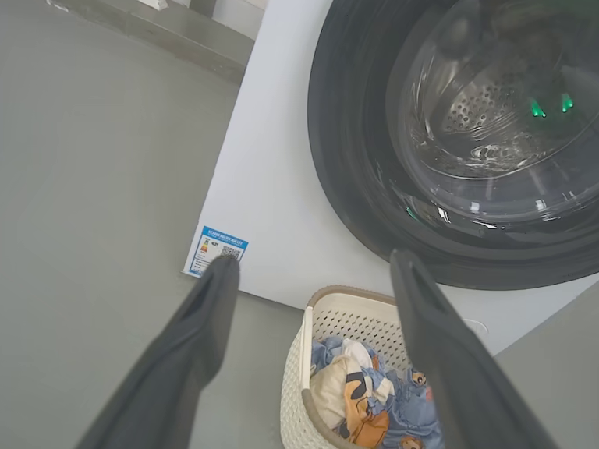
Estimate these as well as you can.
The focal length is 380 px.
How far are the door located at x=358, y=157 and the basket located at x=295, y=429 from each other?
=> About 31.6 cm
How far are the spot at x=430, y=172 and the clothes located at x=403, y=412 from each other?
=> About 32.7 cm
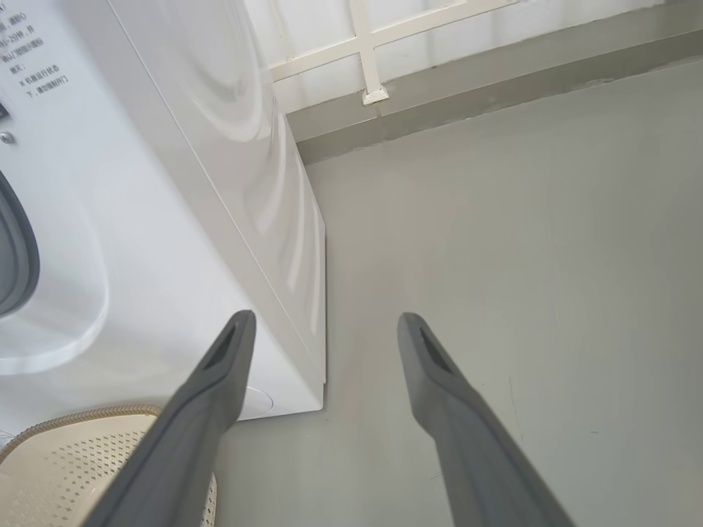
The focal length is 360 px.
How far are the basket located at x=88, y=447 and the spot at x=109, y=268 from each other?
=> About 32.7 cm
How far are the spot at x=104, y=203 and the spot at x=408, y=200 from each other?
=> About 61.4 cm
